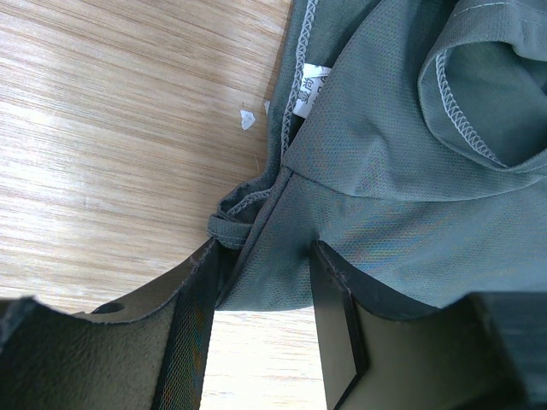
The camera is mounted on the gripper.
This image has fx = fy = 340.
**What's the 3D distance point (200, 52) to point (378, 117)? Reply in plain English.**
Straight line: 0.076m.

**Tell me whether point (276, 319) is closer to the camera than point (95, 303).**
No

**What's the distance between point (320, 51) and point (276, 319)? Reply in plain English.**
0.130m or so.

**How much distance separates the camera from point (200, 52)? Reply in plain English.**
Point (200, 52) sits about 0.125m away.

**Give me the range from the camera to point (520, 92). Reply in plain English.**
Roughly 0.153m.

